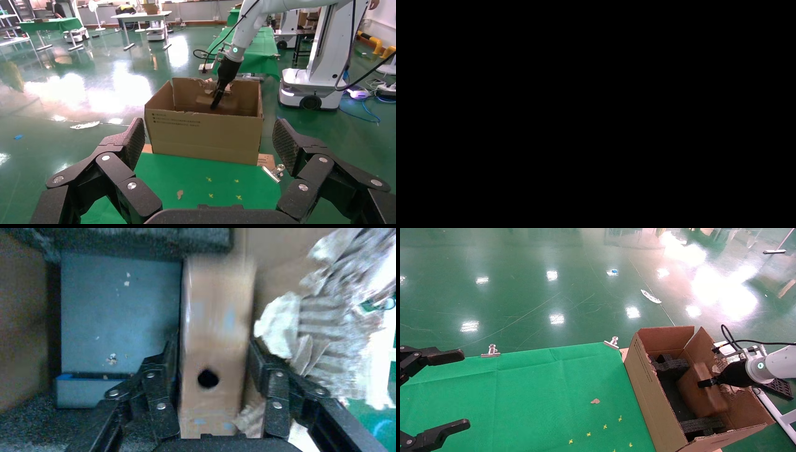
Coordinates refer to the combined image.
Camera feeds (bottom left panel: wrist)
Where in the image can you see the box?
(216, 345)

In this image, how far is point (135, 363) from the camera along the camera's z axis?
0.821ft
